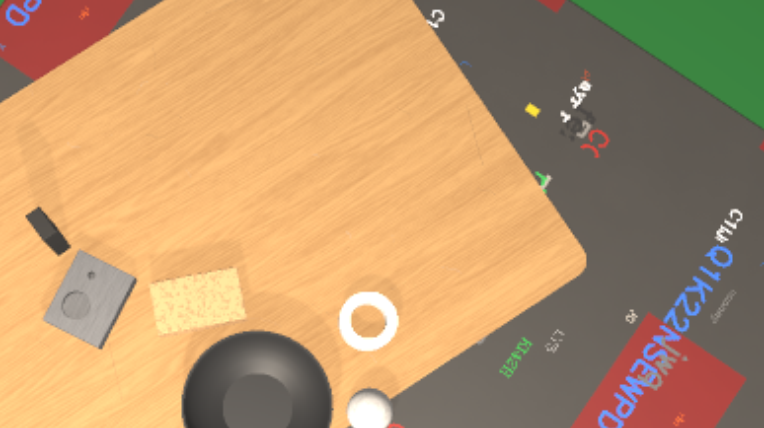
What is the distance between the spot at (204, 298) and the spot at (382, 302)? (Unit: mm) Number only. 154
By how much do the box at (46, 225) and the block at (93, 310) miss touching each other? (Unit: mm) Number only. 11
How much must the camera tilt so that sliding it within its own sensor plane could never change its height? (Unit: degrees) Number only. 12
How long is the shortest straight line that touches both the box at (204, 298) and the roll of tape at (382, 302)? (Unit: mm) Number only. 80
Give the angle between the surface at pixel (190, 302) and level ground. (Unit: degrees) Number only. 0
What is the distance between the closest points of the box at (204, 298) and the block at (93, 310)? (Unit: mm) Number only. 14
